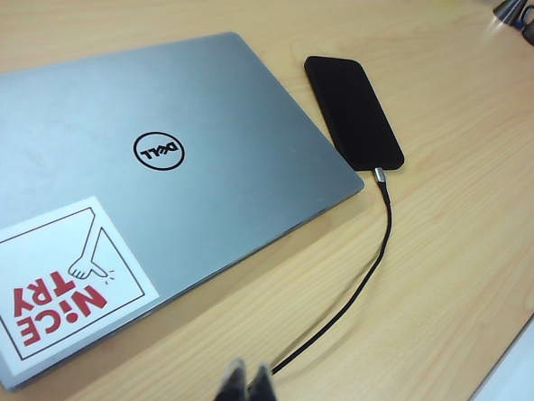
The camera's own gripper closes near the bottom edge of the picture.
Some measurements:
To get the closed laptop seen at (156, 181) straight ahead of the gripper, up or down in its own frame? down
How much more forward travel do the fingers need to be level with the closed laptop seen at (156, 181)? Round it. 23 centimetres
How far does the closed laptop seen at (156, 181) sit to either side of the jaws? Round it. left by 10 centimetres
